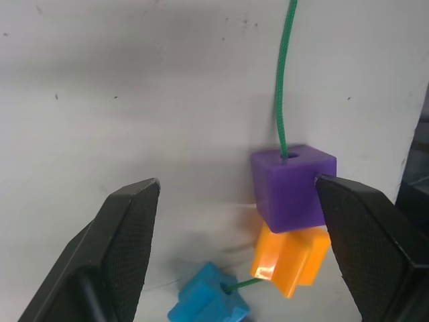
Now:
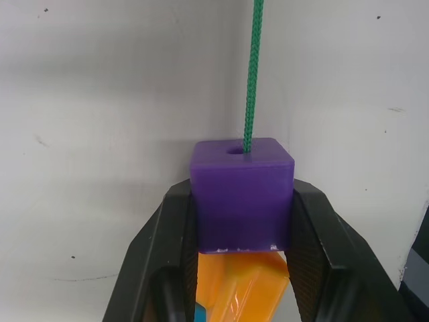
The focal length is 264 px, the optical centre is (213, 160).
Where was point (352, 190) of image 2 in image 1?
hidden
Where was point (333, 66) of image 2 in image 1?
[320, 122]
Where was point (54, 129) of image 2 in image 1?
[103, 178]
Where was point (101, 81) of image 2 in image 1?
[144, 140]
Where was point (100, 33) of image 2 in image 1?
[144, 105]
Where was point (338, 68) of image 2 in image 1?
[324, 123]
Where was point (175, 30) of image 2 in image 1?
[202, 101]
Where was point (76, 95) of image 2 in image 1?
[122, 151]
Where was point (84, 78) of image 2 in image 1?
[130, 138]
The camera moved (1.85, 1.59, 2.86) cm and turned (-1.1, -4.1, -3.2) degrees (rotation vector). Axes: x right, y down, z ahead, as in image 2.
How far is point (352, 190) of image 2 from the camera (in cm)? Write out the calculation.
In image 1: hidden, so can't triangulate
Estimated depth ~ 10.7 cm
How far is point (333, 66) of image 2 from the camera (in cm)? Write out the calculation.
In image 1: (320, 122)
Lens distortion: small
Without the rotation = (320, 122) rotated by (1.1, 4.1, 3.2) degrees = (345, 122)
Parallax in y = 122 - 66 = 56 px
Pixels from centre = 122 - 160 = -38 px
Depth = (focal length * move down - pixels from centre * move ahead) / parallax = (264 * 1.59 - (-38) * 2.86) / 56 = (419.76 - (-108.68)) / 56 = 528.44 / 56 = 9.4 cm
